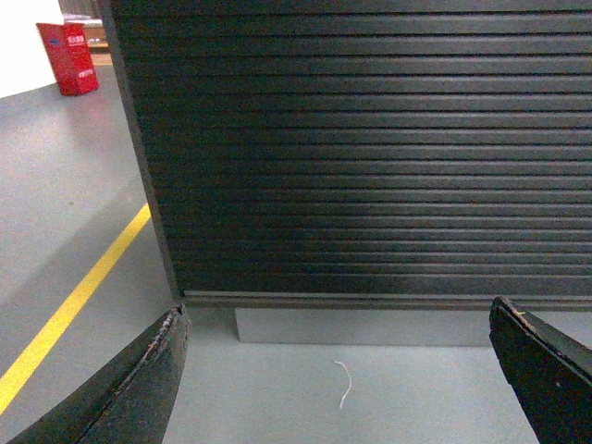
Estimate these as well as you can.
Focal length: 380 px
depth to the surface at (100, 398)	68 millimetres
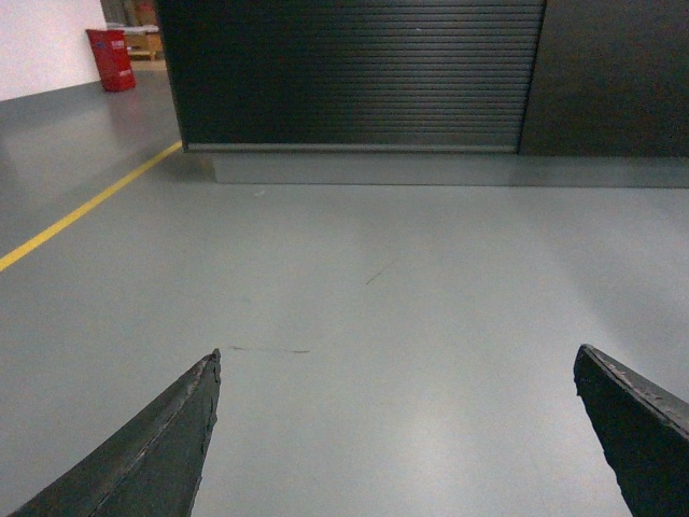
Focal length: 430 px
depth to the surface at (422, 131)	1630 millimetres
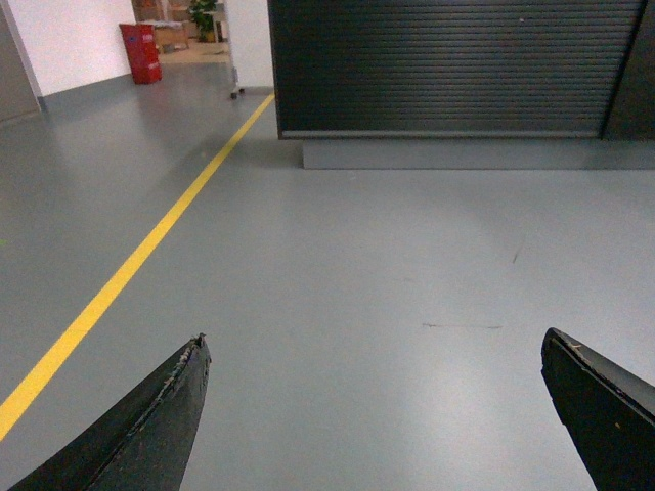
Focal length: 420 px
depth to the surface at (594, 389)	80 millimetres
